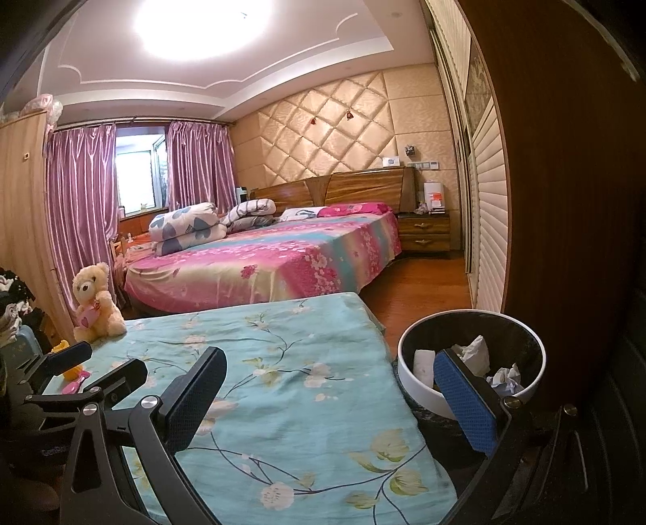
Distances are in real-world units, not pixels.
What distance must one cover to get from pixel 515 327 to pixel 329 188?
2.386 meters

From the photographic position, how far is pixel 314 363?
0.304 metres

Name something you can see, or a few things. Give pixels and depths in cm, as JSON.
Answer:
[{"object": "white-rimmed trash bin", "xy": [420, 387], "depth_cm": 22.4}]

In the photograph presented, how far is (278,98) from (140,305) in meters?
2.603

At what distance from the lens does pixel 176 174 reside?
218.6 centimetres

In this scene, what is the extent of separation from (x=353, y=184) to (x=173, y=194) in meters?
1.904

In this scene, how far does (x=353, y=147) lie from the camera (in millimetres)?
2288

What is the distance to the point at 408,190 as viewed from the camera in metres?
2.089

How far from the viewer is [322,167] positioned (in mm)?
2498

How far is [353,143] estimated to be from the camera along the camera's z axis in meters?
2.270

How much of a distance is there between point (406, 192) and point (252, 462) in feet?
7.489

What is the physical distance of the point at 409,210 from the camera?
212.7cm

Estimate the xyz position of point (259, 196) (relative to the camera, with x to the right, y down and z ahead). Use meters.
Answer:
(-0.844, -0.993, 2.880)

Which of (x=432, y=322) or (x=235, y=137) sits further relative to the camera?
(x=235, y=137)

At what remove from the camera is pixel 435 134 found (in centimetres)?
189.6

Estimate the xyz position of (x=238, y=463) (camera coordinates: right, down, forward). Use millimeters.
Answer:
(-80, 168, 167)

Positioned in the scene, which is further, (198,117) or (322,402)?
(198,117)

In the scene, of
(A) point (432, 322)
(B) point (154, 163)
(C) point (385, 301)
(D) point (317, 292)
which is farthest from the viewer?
(B) point (154, 163)
